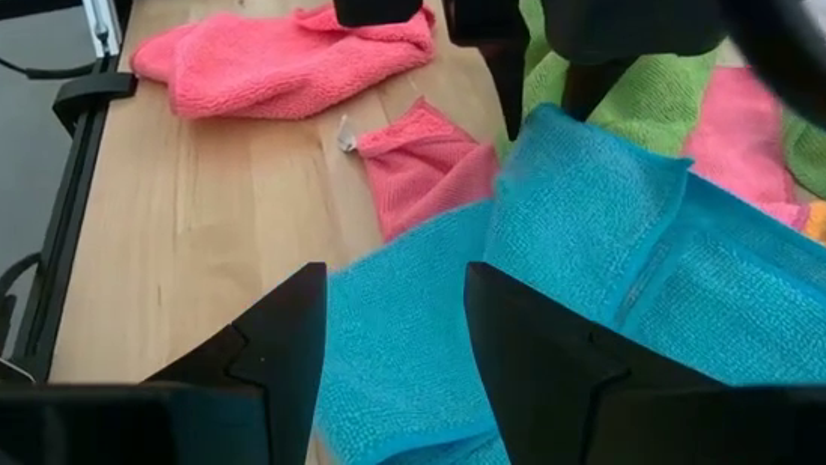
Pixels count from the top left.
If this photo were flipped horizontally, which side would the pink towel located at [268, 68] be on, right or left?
right
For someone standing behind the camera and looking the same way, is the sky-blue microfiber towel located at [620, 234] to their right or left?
right
